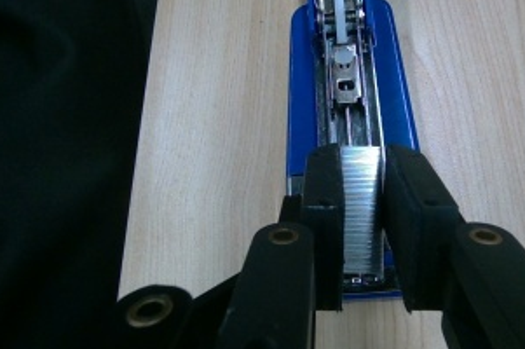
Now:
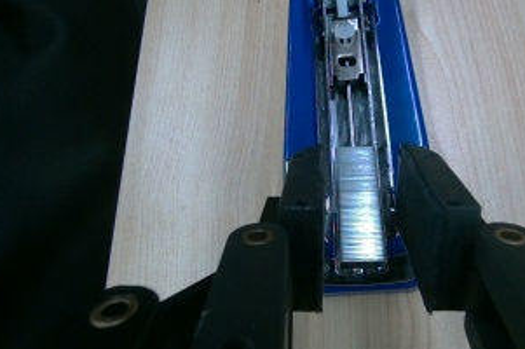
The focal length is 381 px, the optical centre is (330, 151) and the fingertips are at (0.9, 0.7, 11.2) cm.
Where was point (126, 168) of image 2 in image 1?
[136, 181]
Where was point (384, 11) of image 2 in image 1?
[381, 35]
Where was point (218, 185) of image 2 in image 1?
[224, 199]
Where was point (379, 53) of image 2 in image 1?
[375, 74]
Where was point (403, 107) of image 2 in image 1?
[398, 126]
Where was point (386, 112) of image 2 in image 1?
[382, 131]
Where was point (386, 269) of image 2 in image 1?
[382, 279]
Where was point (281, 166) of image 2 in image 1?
[284, 181]
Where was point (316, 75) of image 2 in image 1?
[317, 96]
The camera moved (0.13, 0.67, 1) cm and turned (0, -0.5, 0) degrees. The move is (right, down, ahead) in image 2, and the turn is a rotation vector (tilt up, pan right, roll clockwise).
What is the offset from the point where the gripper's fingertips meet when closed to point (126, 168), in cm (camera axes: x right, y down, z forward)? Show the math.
In image 1: (136, 181)
Lens distortion: small
With the camera's turn undone = (136, 181) rotated by (0, 0.5, 0) degrees = (140, 181)
Disparity in x = 140 - 126 = 14 px
Pixels from centre = 140 - 330 = -190 px
Depth = (focal length * move right - pixels from centre * move ahead) / disparity = (381 * 0.13 - (-190) * 1) / 14 = (49.53 - (-190)) / 14 = 239.53 / 14 = 17.1 cm
Right of the camera = (x - centre x) * depth / focal length = (126 - 330) * 17.1 / 381 = -9.2 cm
Down from the camera = (y - centre y) * depth / focal length = (168 - 151) * 17.1 / 381 = 0.8 cm
From the fingertips = (right, down, depth) - fingertips = (-9.2, 0.8, 17.1) - (0.9, 0.7, 11.2) = (-10.1, 0.1, 5.9) cm
Between the fingers? no
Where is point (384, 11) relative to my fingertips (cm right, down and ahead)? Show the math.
In image 1: (381, 35)
Lens distortion: small
With the camera's turn undone = (381, 35) rotated by (0, 0.5, 0) degrees = (384, 35)
Disparity in y = 35 - 11 = 24 px
Pixels from centre = 35 - 151 = -116 px
Depth = (focal length * move down - pixels from centre * move ahead) / disparity = (381 * 0.67 - (-116) * 1) / 24 = (255.27 - (-116)) / 24 = 371.27 / 24 = 15.5 cm
Right of the camera = (x - centre x) * depth / focal length = (384 - 330) * 15.5 / 381 = 2.2 cm
Down from the camera = (y - centre y) * depth / focal length = (11 - 151) * 15.5 / 381 = -5.7 cm
From the fingertips = (right, down, depth) - fingertips = (2.2, -5.7, 15.5) - (0.9, 0.7, 11.2) = (1.3, -6.4, 4.3) cm
Between the fingers? no
